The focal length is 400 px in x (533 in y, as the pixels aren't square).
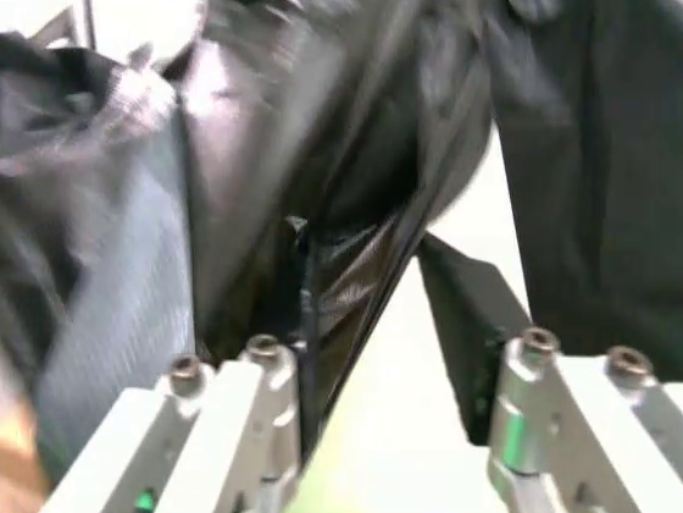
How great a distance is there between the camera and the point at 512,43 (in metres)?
0.377

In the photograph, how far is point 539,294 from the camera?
1.314 feet

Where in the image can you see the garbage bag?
(327,280)

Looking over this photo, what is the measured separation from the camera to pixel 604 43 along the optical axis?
0.337 metres

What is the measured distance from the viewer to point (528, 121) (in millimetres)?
379

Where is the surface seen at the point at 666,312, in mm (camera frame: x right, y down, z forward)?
(274, 35, 344)

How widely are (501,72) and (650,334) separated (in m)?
0.218

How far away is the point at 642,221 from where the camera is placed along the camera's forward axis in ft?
1.125

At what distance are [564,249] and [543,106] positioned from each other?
10.2 centimetres

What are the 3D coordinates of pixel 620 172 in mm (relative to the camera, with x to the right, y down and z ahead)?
(237, -53, 346)

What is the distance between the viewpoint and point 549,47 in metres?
0.361

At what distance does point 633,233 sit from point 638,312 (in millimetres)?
52

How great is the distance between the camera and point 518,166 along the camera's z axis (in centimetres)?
39.0

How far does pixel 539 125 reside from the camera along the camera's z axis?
375 millimetres

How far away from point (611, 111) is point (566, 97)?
36 mm
